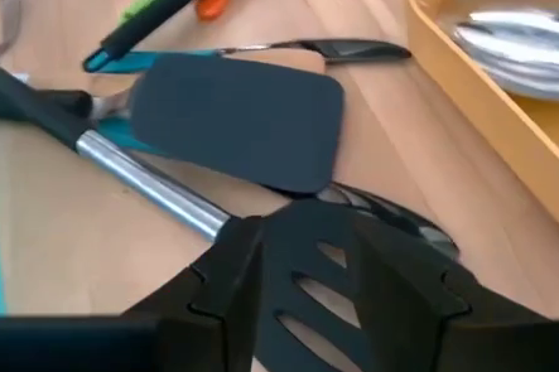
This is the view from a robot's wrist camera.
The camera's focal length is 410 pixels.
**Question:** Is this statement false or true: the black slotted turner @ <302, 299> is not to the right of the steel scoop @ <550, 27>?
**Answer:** true

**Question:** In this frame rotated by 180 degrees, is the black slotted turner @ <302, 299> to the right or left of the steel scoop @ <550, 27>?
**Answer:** right

